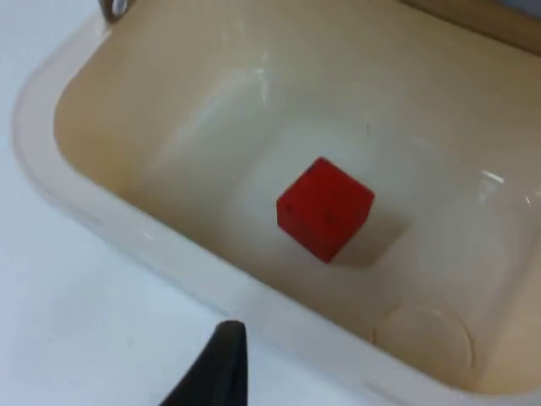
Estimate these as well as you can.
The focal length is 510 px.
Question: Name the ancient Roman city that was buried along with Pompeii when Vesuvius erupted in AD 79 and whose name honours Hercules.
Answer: Herculaneum

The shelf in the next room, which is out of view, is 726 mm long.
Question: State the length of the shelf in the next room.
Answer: The shelf in the next room is 726 mm long.

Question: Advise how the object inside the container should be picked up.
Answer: Grip it firmly on two opposite sides and lift it straight up so it clears the container's walls.

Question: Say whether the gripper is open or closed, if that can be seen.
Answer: Can't tell from this view

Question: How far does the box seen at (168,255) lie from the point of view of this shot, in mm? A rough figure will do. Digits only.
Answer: 255

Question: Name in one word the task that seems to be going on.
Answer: Picking

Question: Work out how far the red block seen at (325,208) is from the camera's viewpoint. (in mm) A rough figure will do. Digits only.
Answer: 355

